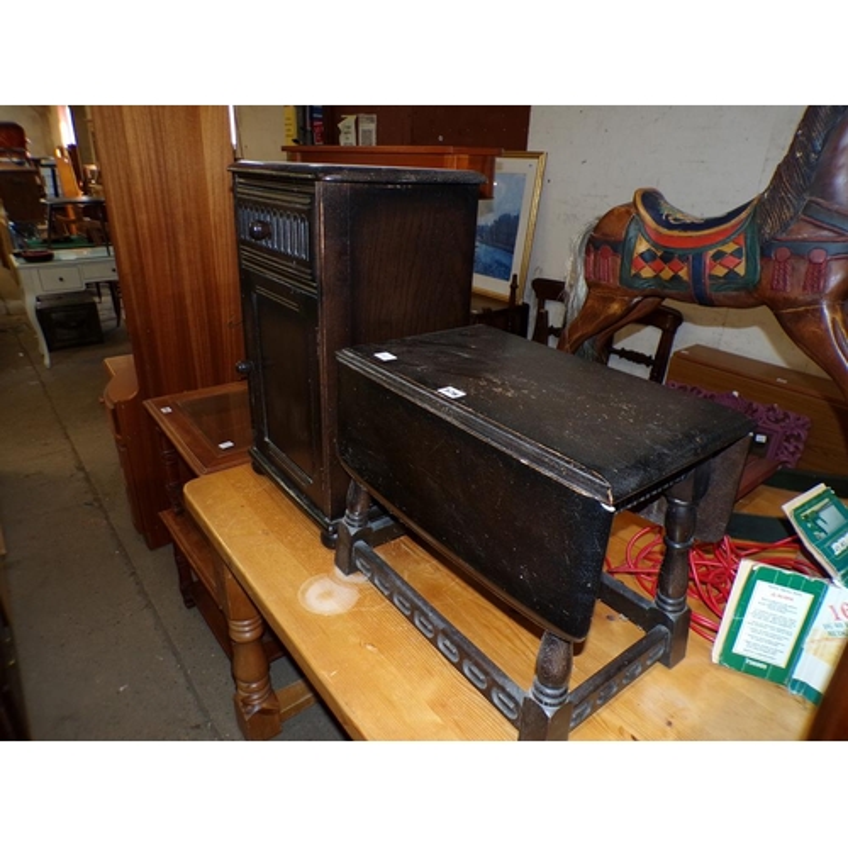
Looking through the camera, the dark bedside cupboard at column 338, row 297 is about 54 inches away.
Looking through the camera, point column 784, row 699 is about 48 inches away.
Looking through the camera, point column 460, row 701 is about 48 inches away.
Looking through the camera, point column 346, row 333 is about 56 inches away.
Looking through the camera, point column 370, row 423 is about 51 inches away.
